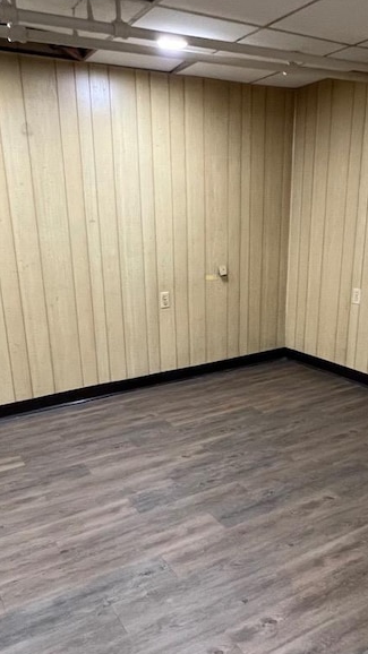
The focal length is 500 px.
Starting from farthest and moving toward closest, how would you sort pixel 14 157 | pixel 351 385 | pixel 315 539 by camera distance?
pixel 351 385
pixel 14 157
pixel 315 539

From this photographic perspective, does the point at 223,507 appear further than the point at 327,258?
No

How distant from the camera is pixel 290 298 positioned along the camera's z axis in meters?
4.99

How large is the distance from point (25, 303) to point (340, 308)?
104 inches

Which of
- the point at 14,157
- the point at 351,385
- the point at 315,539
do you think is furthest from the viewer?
the point at 351,385

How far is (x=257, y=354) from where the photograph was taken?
4.98 meters

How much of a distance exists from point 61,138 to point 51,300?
3.71ft

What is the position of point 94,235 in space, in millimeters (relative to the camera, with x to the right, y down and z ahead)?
(-675, -659, 3952)

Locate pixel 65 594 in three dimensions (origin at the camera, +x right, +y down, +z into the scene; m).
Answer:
(-0.49, 1.12, 1.96)

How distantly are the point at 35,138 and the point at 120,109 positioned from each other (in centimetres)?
69

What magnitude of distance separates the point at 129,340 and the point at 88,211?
1.06 meters

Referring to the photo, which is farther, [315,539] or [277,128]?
[277,128]

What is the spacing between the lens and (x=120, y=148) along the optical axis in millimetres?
3970

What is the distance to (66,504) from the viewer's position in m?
2.63

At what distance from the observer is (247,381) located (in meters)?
4.47

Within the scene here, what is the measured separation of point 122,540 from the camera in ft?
7.57

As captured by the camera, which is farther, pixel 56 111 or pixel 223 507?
pixel 56 111

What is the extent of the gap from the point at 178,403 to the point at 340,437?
1311 mm

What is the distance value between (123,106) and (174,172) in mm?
598

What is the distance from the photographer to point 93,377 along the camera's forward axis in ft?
13.5

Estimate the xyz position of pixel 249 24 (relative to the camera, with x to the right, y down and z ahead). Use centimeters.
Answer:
(38, -167, 306)

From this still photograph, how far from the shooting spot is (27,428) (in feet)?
11.9

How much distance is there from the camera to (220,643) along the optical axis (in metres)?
1.70
